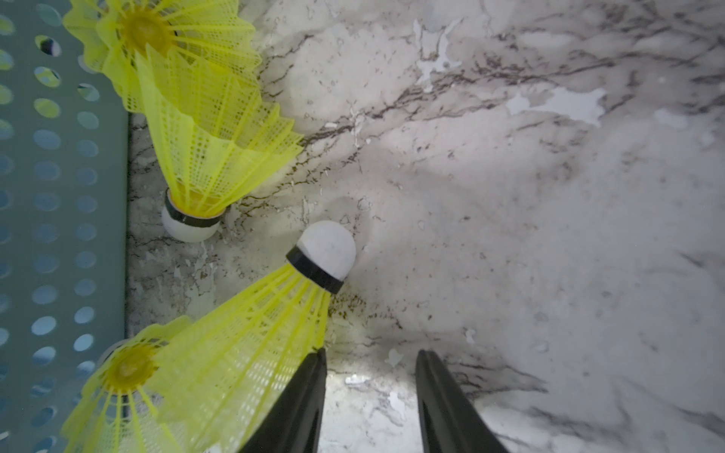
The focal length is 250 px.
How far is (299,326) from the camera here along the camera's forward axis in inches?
3.90

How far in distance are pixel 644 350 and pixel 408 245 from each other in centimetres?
9.0

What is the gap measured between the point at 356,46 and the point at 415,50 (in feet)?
0.095

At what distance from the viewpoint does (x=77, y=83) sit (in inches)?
5.52

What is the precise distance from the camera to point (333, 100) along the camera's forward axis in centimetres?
12.6

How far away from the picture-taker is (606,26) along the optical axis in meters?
0.094

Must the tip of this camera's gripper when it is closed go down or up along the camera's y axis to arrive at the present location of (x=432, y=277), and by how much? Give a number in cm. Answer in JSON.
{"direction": "up", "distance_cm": 2.9}

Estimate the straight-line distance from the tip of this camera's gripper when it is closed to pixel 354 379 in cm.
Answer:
3.3

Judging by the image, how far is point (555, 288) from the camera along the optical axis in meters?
0.098

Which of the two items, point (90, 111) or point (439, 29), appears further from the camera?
point (90, 111)

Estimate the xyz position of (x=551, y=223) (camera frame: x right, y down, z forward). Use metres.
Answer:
(0.073, -0.001, 0.098)

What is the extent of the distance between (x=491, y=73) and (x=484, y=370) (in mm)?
115

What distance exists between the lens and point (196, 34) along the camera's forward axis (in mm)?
120

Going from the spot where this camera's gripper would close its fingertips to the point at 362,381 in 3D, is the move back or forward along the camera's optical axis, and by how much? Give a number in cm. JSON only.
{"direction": "forward", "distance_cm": 2.6}

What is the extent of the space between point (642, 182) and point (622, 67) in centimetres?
4.0

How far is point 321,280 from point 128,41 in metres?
0.118

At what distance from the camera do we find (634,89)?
91mm

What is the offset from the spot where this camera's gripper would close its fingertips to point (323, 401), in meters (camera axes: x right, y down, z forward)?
(-0.016, 0.012, 0.001)

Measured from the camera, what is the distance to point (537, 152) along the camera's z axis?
0.100 m

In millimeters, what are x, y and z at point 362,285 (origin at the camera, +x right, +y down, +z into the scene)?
(-1, 27, 121)

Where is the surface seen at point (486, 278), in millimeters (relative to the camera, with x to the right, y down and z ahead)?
(51, 21, 105)

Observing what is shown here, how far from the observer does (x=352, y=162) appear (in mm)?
123

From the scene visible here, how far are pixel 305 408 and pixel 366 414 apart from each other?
0.196ft

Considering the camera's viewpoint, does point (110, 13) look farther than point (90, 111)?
No

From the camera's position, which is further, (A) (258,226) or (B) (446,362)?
(A) (258,226)
